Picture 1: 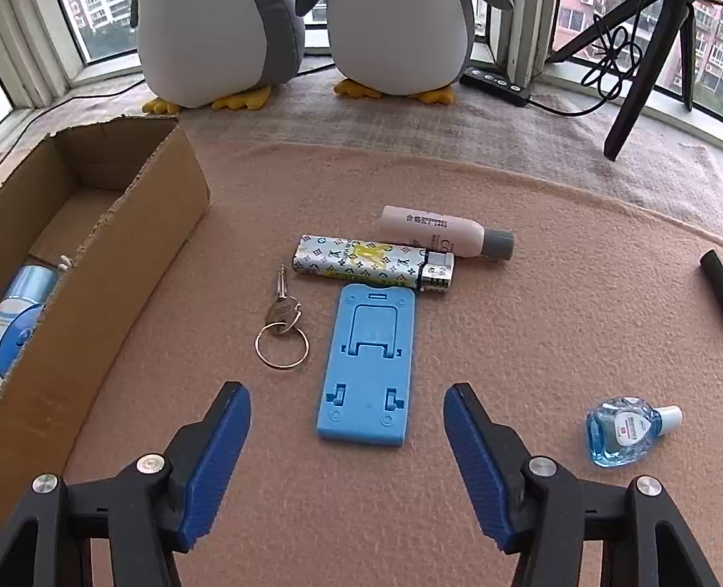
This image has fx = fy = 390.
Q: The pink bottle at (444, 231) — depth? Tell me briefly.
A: 19.2 cm, roughly.
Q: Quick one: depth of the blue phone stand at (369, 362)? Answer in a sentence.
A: The camera is 16.8 cm from the blue phone stand at (369, 362).
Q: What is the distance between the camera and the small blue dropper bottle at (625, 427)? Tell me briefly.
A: About 12.9 cm from the camera.
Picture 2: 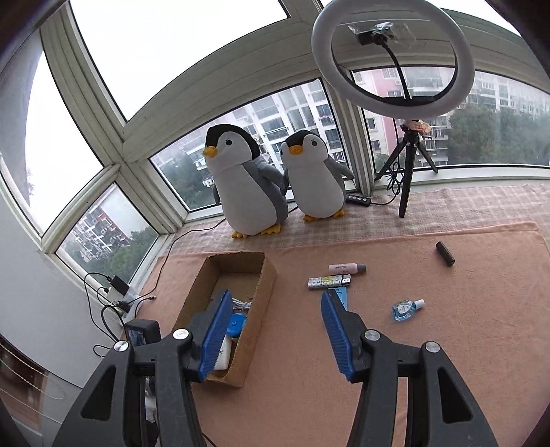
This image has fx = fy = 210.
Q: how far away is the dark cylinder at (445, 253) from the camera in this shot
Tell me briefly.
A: About 29.9 cm.
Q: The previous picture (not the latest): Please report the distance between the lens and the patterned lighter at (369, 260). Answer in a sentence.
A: I'd estimate 19.3 cm.
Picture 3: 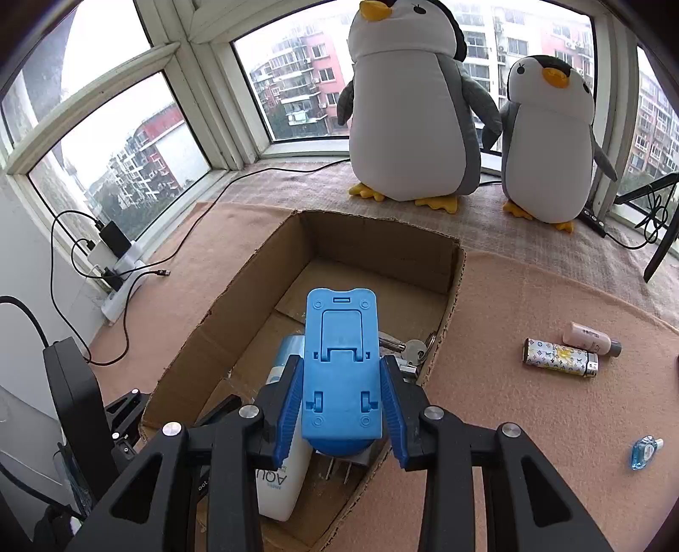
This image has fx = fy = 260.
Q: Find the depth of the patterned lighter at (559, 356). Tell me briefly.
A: Around 15.6 cm.
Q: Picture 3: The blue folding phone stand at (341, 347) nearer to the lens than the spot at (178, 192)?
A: yes
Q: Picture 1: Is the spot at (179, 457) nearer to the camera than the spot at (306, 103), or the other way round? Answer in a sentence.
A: That would be the spot at (179, 457).
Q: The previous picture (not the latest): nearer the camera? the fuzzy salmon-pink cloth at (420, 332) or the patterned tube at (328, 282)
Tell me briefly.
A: Going with the fuzzy salmon-pink cloth.
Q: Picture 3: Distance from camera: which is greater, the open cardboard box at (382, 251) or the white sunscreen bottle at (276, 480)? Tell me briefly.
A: The open cardboard box, I'd say.
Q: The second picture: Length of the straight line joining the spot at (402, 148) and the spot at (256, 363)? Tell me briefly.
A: Roughly 51.8 cm in a straight line.
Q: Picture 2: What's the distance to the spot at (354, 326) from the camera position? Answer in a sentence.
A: It's roughly 8.4 cm from the lens.
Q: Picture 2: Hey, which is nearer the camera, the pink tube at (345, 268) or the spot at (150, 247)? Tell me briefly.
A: Looks like the pink tube at (345, 268).
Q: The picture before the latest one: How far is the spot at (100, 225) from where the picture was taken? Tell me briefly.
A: Looks like 55.8 cm.
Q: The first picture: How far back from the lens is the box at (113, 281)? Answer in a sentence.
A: The box at (113, 281) sits about 16.1 cm away.
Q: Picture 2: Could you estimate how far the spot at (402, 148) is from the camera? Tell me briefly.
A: About 36.7 cm from the camera.
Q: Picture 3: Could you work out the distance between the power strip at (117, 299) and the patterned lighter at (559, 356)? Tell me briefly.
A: Around 60.1 cm, point to point.
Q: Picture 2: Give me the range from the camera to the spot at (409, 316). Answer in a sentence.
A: The spot at (409, 316) sits about 27.1 cm away.
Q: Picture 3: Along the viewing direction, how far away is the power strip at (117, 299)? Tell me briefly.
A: 33.6 cm, roughly.
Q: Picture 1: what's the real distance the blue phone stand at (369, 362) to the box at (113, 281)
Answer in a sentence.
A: I'd say 13.0 cm.
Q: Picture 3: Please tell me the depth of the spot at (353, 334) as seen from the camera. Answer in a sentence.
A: I'd say 12.6 cm.
